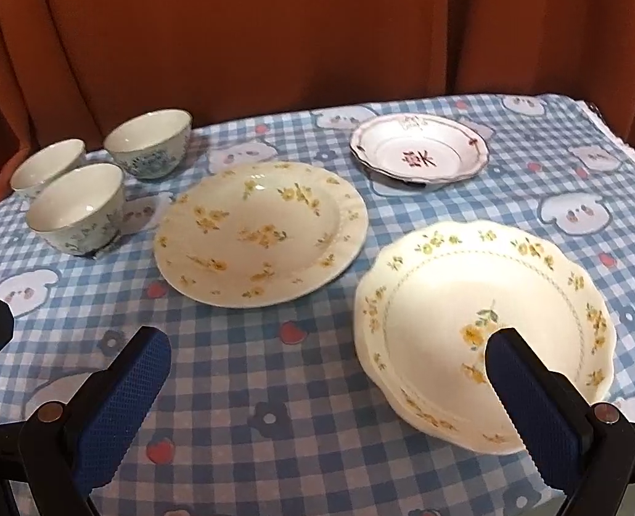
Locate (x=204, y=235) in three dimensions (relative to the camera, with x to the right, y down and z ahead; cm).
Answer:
(-11.4, -2.1, 37.4)

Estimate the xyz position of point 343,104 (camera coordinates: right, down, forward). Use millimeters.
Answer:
(43, -255, 594)

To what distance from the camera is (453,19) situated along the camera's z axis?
51.0cm

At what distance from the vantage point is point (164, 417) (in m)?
0.253

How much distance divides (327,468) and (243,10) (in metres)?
0.553

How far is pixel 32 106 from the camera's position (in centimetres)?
45.4

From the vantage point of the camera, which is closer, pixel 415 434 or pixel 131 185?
pixel 415 434

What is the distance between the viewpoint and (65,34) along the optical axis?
40.3cm

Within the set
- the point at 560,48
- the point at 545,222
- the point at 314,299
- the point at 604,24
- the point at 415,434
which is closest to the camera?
the point at 415,434

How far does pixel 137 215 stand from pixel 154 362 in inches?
15.06

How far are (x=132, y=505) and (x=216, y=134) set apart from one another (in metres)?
0.517

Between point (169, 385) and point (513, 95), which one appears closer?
point (169, 385)

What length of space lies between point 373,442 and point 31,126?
66.3 centimetres

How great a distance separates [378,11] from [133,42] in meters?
0.374

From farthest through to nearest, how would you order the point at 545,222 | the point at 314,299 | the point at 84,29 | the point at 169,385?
the point at 84,29 → the point at 545,222 → the point at 314,299 → the point at 169,385

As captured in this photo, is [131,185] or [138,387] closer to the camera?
[138,387]

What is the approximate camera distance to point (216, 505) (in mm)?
206

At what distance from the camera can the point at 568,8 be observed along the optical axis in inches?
18.82

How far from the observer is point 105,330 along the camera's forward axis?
0.310 m

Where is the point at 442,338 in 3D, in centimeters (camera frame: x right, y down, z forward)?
(9.7, 6.4, 28.1)

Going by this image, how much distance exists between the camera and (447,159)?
0.460 m

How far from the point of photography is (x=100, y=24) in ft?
1.349

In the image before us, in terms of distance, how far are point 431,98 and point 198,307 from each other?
1.692 feet
